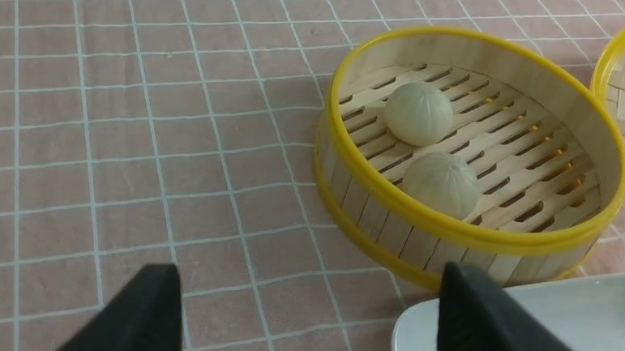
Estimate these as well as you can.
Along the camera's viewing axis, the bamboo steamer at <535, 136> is 596 mm out.
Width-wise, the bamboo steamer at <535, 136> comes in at 207 mm.
